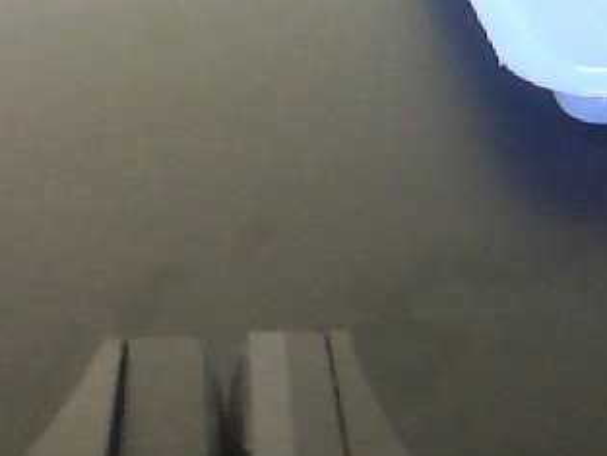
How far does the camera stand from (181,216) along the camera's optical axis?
0.334 metres

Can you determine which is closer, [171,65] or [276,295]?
[276,295]

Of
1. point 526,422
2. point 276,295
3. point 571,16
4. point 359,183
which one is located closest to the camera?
point 526,422

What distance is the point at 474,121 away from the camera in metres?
0.348

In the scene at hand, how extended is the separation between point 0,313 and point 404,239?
0.134m

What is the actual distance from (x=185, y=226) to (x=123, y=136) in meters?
0.066

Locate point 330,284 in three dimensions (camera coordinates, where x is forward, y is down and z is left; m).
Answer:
(0.299, 0.017, -0.008)

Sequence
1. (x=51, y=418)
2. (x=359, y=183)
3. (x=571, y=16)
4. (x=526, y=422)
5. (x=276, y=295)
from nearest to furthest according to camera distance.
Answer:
(x=526, y=422) → (x=51, y=418) → (x=276, y=295) → (x=359, y=183) → (x=571, y=16)

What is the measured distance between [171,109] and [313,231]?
10.1 cm

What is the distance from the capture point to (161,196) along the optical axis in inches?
13.55

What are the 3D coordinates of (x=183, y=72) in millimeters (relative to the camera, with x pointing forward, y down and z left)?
(404, -67, 51)

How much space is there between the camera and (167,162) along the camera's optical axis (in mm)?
359

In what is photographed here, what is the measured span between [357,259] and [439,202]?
0.035 metres

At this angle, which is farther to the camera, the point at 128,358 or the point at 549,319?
the point at 549,319

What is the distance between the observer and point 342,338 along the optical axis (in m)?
0.108

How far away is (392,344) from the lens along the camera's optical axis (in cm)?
27.9

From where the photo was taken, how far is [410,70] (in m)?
0.378

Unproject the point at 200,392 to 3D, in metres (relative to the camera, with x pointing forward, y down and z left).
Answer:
(0.101, 0.017, 0.011)

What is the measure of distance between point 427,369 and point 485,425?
0.076 ft

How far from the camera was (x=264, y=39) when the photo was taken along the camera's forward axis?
413mm

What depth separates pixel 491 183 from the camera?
1.057 feet

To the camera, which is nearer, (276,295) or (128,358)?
(128,358)

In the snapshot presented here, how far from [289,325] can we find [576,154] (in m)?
0.115
